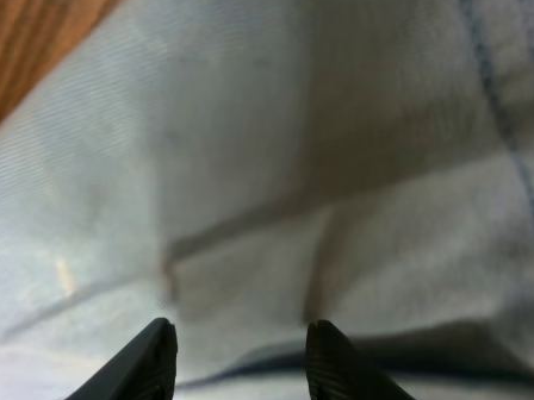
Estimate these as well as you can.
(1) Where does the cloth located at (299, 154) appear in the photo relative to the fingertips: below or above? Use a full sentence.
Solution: In the photo, the cloth located at (299, 154) is above the fingertips.
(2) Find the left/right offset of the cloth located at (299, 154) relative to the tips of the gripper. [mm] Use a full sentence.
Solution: In the left-right direction, the cloth located at (299, 154) is displaced from the claw by 13 millimeters right.
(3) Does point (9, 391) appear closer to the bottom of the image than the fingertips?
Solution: Yes.
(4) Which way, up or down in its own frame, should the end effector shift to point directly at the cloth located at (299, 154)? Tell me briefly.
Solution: You'd move up.
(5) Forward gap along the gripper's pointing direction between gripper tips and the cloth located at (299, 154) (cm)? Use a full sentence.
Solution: The approach depth from the fingertips to the cloth located at (299, 154) is about 0.7 centimeters.
